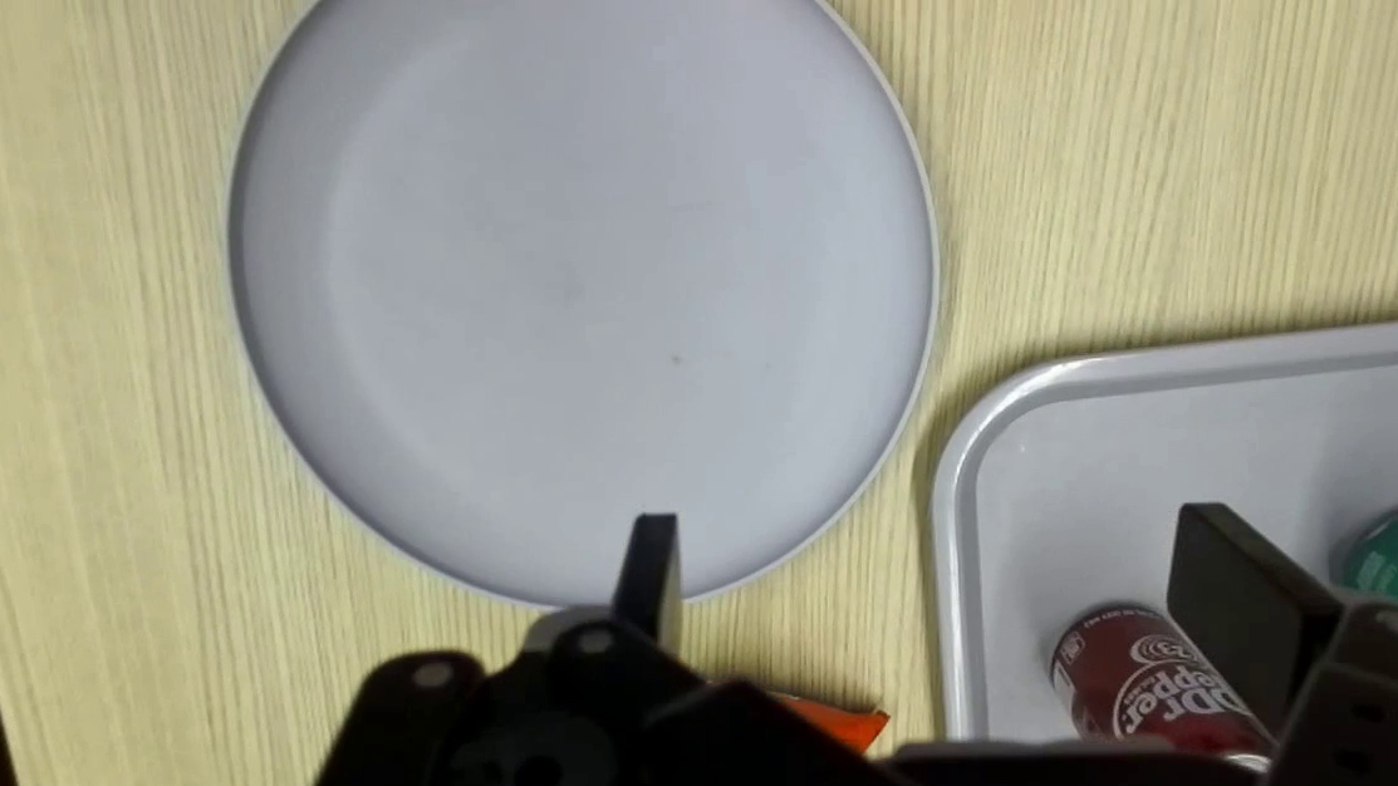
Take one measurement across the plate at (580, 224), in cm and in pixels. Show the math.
Real size ≈ 26.4 cm
Edge pixels: (235, 303), (935, 303)
Size in the image = 935 - 235 = 700 px
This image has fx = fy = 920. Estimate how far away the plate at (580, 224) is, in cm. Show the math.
Distance from the camera = focal length · real size / size in the image = 920 · 26.4 / 700 = 34.7 cm
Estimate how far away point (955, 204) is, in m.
0.35
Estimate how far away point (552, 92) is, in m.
0.33
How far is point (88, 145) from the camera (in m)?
0.34
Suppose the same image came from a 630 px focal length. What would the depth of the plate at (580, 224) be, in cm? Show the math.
Distance from the camera = focal length · real size / size in the image = 630 · 26.4 / 700 = 23.8 cm
